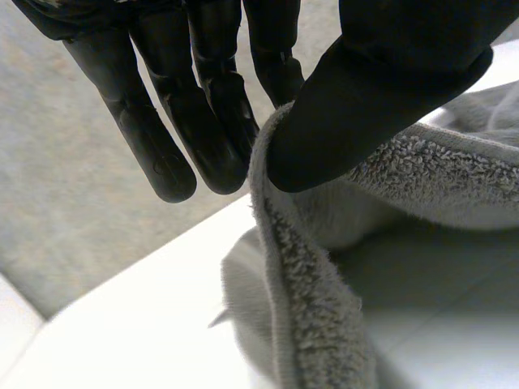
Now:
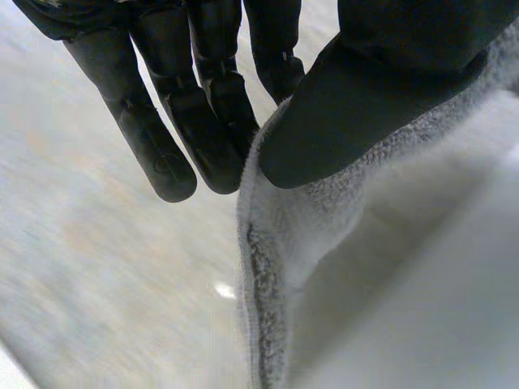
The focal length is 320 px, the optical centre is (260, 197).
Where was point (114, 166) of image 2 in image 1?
[15, 31]
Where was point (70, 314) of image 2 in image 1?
out of view
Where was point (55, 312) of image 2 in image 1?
out of view
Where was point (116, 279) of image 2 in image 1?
[15, 137]
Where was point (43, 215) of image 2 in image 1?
out of view
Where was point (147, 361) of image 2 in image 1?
[40, 206]
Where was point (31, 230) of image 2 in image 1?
out of view
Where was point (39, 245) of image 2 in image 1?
out of view
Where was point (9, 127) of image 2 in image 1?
out of view
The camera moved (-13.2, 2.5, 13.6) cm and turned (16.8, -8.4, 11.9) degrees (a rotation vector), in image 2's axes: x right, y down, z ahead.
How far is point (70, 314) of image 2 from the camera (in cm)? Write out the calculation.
Same point in image 1: out of view, so can't triangulate
Depth ≈ 49.7 cm
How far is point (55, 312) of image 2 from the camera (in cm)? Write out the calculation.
Same point in image 1: out of view, so can't triangulate
Depth ≈ 49.5 cm
